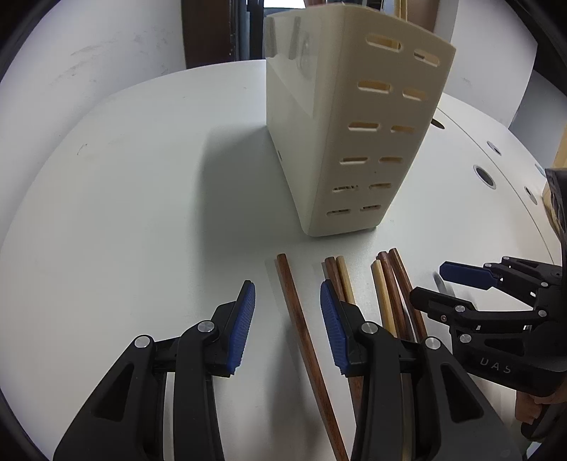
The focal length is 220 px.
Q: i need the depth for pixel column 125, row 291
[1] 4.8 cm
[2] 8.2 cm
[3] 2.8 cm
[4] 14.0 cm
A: [4] 14.0 cm
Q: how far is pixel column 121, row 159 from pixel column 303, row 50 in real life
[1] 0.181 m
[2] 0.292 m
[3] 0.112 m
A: [2] 0.292 m
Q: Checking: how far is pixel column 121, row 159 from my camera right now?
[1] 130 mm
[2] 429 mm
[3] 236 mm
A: [3] 236 mm
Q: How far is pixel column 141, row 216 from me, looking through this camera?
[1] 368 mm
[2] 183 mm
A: [2] 183 mm
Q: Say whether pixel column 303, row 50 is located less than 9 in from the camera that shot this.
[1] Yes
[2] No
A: [1] Yes
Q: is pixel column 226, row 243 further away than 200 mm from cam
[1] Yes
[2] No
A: [2] No
